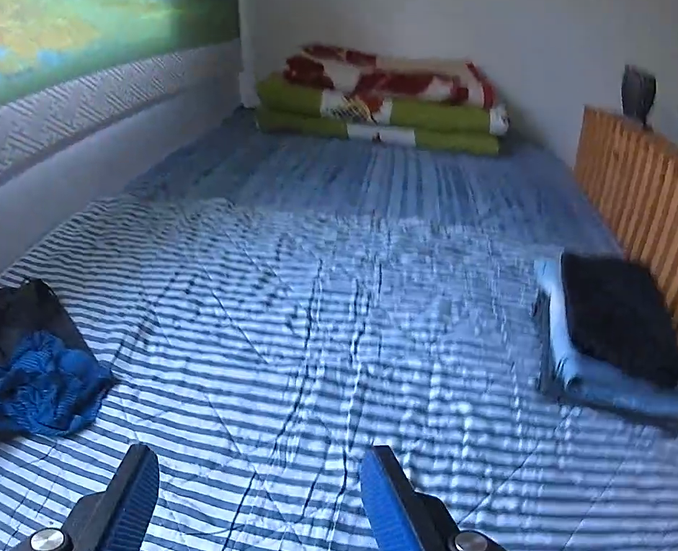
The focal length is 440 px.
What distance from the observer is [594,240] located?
1.02m

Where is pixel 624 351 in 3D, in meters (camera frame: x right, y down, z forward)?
(0.376, 0.082, 0.486)

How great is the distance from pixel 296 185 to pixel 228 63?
0.89 m

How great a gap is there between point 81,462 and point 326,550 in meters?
0.28

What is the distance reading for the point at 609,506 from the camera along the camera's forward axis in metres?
0.41

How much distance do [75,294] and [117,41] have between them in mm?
700

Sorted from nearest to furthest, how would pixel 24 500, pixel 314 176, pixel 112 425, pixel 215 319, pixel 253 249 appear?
1. pixel 24 500
2. pixel 112 425
3. pixel 215 319
4. pixel 253 249
5. pixel 314 176

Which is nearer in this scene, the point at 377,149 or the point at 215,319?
the point at 215,319

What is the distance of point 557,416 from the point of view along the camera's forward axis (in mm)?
509

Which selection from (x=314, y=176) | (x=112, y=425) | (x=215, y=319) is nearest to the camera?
(x=112, y=425)

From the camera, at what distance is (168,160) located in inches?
49.20

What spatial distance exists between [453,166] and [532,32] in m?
0.87

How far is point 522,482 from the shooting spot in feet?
1.42

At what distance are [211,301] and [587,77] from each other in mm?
1812

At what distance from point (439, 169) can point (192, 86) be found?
0.85 m

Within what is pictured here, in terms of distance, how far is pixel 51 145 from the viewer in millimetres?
769

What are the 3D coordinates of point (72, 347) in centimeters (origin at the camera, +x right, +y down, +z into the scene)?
(-36.8, 9.4, 53.4)

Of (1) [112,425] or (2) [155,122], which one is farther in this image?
(2) [155,122]

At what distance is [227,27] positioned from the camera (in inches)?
61.23

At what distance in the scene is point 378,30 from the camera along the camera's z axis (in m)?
1.70

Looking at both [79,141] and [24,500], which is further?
[79,141]

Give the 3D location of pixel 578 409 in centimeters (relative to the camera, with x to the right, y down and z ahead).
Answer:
(32.8, 16.4, 51.6)

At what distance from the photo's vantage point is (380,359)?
0.58 metres
